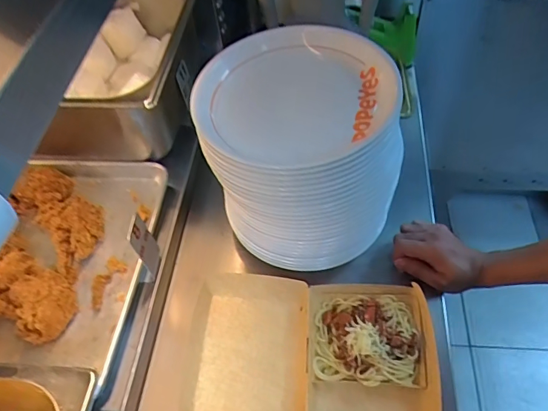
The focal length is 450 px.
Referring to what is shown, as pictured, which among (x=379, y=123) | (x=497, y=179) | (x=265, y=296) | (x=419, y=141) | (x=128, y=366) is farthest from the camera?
(x=497, y=179)

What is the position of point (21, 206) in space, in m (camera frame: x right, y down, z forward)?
(-0.336, 0.001, 0.615)

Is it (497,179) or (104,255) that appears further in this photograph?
(497,179)

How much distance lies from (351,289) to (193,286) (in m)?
0.208

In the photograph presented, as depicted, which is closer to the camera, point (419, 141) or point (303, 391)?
point (303, 391)

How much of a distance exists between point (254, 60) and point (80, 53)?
298 millimetres

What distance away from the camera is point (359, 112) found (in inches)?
18.63

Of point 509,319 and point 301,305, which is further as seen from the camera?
point 509,319

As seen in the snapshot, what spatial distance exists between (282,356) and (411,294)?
173 millimetres

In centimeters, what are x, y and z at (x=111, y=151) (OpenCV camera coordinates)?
(-22.5, -7.5, 63.4)

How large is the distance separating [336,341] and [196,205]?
15.62 inches

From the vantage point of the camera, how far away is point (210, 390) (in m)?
0.499

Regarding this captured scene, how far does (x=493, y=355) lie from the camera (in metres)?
1.268

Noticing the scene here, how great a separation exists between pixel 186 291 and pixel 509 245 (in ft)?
4.649

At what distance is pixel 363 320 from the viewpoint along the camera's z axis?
0.523m

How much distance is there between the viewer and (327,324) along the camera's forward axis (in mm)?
532

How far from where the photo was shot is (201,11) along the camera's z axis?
0.761m

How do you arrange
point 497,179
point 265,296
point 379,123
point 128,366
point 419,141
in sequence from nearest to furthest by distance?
1. point 379,123
2. point 128,366
3. point 265,296
4. point 419,141
5. point 497,179

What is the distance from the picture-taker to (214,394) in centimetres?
49.8

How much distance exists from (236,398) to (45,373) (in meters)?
0.199

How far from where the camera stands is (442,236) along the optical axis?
558mm

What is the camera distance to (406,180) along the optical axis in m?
0.993

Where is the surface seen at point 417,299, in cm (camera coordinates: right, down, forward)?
(17.5, 11.4, 53.1)
